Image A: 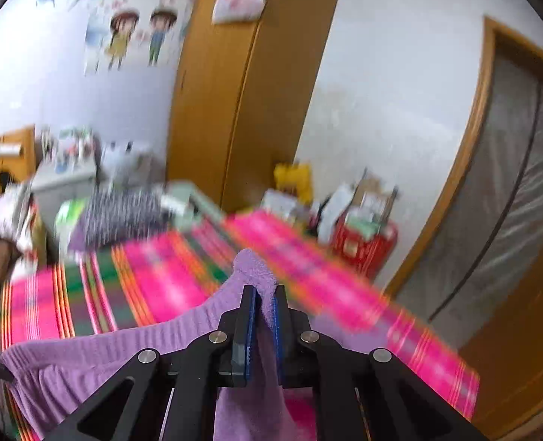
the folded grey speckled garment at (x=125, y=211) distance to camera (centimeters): 59.9
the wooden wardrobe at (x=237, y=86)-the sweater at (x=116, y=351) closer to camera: sweater
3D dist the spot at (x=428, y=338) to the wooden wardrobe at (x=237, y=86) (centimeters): 120.8
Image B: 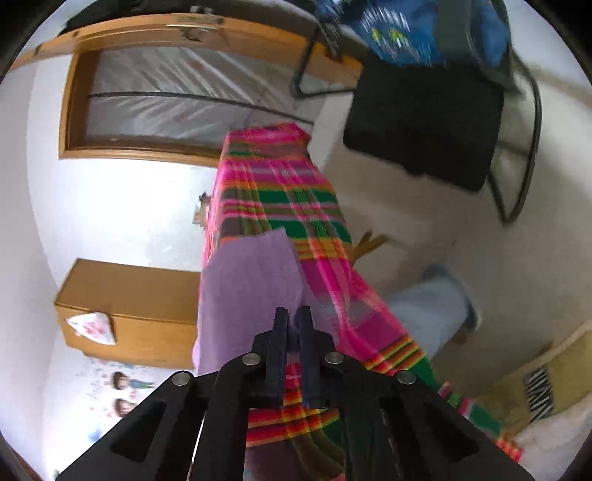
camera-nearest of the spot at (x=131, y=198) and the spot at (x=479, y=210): spot at (x=479, y=210)
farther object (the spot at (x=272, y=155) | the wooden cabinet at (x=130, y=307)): wooden cabinet at (x=130, y=307)
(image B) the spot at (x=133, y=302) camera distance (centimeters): 137.8
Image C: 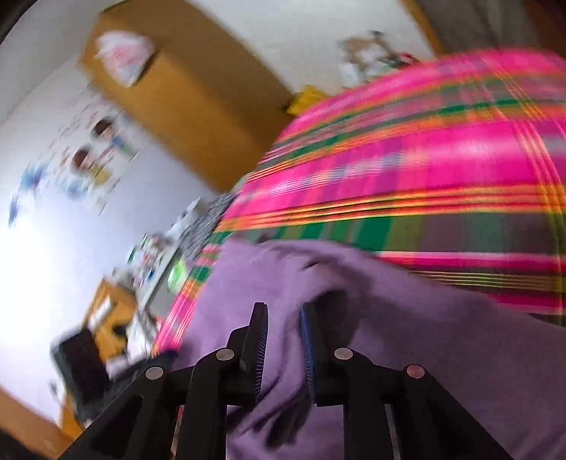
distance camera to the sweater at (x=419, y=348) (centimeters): 9.6
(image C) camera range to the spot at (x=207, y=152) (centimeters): 134.1
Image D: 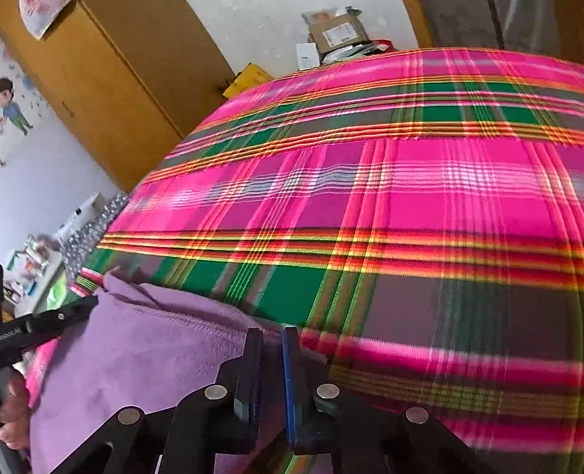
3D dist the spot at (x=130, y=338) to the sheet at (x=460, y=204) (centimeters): 20.9
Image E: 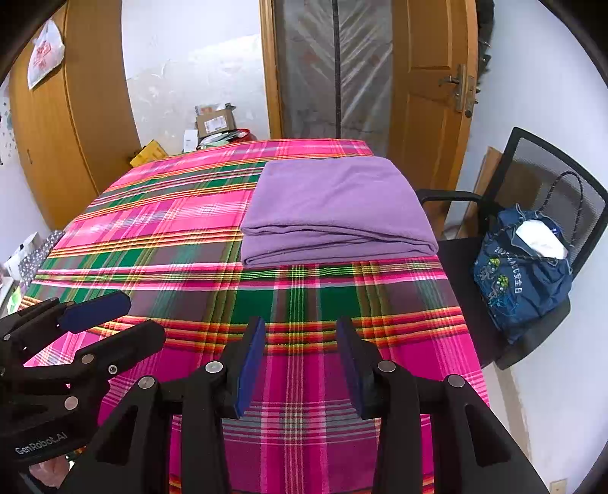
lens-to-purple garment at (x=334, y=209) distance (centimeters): 24.6
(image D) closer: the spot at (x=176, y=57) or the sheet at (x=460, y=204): sheet at (x=460, y=204)
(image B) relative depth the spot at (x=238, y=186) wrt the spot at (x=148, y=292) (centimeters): -121.9
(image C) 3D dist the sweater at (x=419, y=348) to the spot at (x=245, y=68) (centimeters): 149.0
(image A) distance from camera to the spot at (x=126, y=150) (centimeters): 126.6
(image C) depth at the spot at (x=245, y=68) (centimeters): 113.6
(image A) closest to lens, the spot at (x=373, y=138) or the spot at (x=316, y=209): spot at (x=373, y=138)
